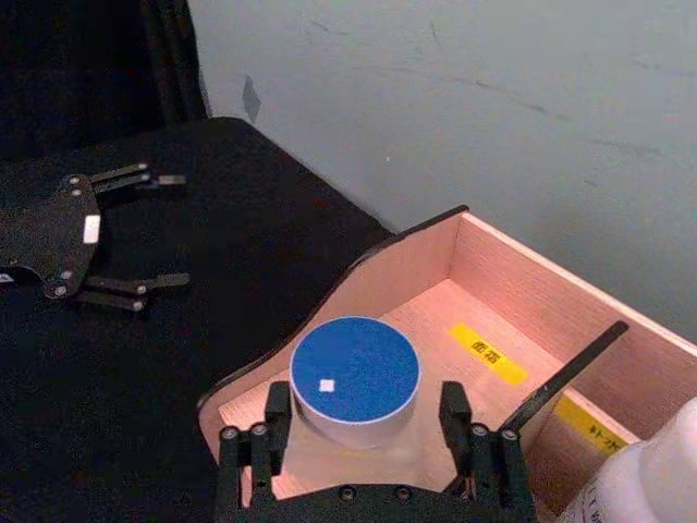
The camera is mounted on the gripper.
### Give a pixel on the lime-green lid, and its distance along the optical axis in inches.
can't see any lime-green lid

